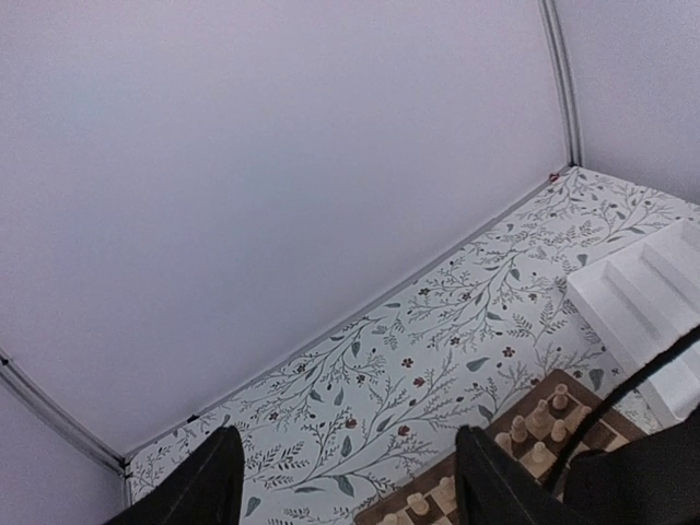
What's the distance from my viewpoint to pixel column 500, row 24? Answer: 22.4 inches
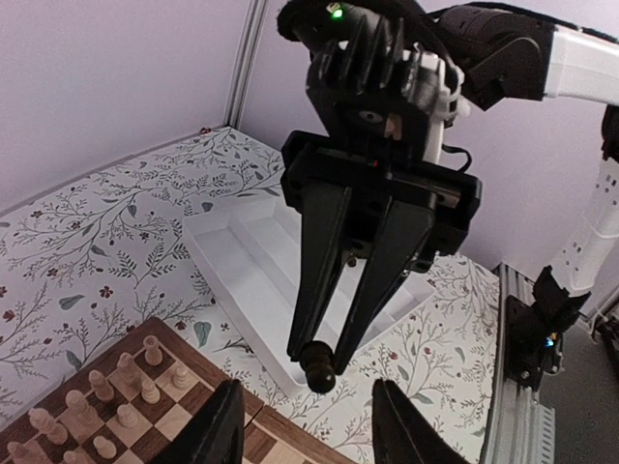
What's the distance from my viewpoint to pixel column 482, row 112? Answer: 21.1 inches
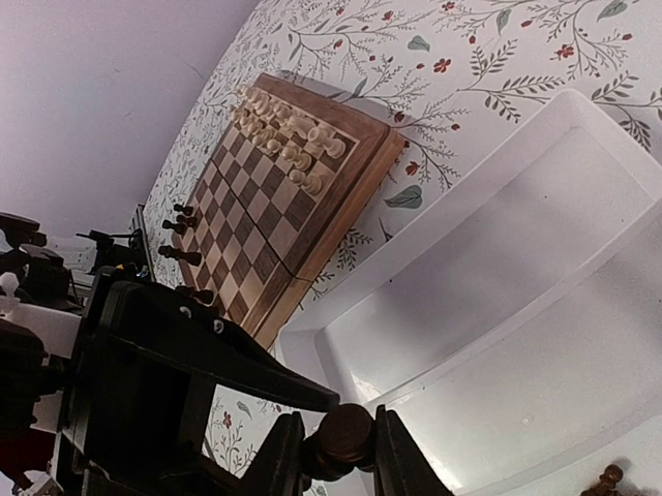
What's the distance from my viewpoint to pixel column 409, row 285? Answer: 9.4 inches
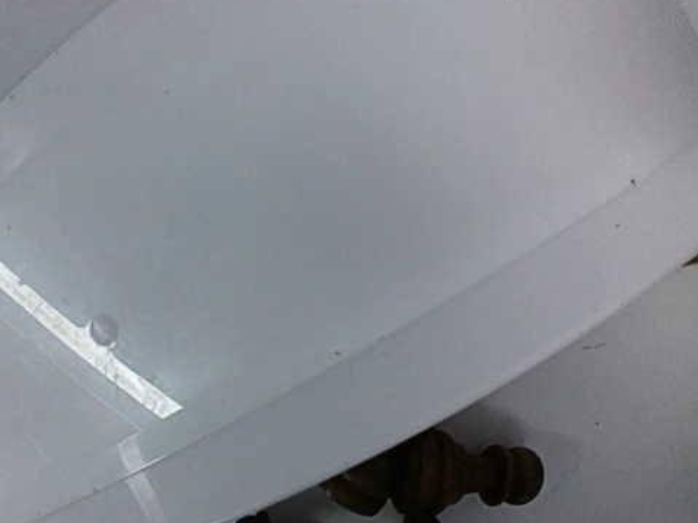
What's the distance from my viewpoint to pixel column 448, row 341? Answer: 3.1 inches
